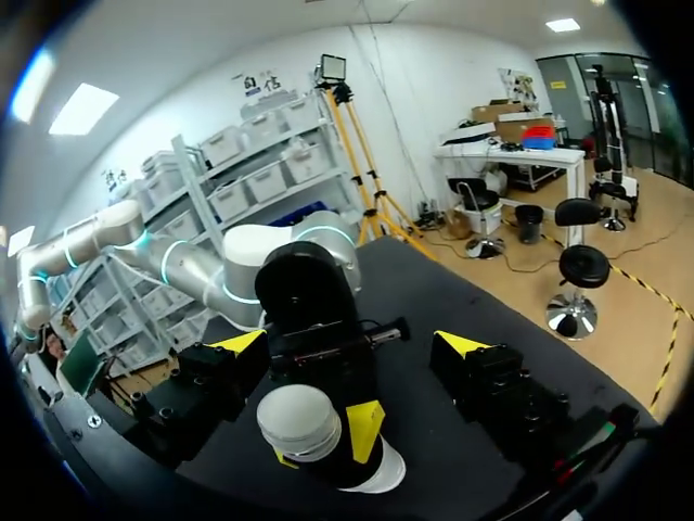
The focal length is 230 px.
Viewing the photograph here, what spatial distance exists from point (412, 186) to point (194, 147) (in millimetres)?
2390

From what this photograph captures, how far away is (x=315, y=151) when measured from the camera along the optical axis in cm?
155.5

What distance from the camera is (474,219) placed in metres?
1.865

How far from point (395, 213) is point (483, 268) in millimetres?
1196

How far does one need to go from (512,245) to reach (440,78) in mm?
2234

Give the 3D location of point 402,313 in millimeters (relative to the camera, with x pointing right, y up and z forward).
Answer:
(94, -106, 409)

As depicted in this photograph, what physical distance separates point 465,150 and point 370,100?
111.7 cm

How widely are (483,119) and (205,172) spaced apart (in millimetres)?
3164

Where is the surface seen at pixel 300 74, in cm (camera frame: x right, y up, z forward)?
(-52.3, 184.1, 174.0)

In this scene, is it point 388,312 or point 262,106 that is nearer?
point 388,312

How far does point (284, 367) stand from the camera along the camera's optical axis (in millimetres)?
165

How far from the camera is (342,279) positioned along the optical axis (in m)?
0.181

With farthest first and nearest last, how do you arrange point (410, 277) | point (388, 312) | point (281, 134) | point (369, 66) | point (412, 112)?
point (412, 112) → point (369, 66) → point (281, 134) → point (410, 277) → point (388, 312)

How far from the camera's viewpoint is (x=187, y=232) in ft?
4.801

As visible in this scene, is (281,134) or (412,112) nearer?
(281,134)

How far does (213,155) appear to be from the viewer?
4.405ft

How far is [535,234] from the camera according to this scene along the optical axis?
1424mm

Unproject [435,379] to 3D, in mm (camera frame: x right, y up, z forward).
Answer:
(114, -169, 266)

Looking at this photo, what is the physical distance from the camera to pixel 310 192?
2121 mm

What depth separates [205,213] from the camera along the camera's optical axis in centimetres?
145.5

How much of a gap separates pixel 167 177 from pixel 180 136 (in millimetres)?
334

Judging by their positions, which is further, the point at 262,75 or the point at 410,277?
the point at 262,75

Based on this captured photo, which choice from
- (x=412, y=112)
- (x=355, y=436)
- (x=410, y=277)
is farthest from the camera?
(x=412, y=112)
